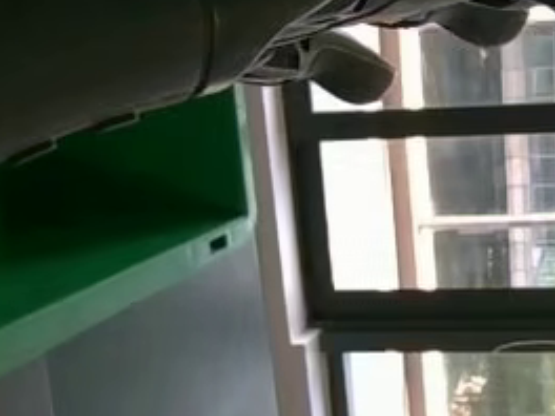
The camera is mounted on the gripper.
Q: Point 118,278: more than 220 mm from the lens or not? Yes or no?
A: yes
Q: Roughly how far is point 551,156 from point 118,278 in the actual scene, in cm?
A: roughly 244.8 cm
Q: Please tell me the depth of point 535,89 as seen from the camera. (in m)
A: roughly 2.644 m
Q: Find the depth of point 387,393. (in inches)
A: roughly 121.7 in
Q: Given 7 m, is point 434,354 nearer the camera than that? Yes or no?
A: yes
